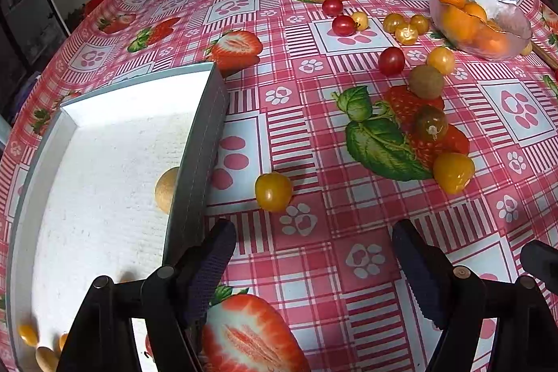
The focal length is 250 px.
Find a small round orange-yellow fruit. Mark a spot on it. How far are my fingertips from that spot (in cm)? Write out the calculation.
Where the fingertips would meet: pixel (313, 220), depth: about 13.1 cm
Small round orange-yellow fruit: pixel (274, 188), depth: about 12.0 cm
Ahead = object depth - fingertip depth = 12.0 - 13.1 = -1.1 cm
Right of the fingertips: about -1.9 cm
Down from the fingertips: about -1.9 cm
Distance = sqrt(ahead^2 + right^2 + down^2) = sqrt((-1.1)^2 + (-1.9)^2 + (-1.9)^2) = 2.9 cm
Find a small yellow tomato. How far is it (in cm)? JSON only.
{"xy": [452, 170], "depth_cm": 11.7}
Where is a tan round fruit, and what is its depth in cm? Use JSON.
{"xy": [165, 188], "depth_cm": 11.1}
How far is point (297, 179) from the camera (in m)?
0.140
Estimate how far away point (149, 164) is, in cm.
14.6
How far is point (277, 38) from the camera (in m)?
0.222
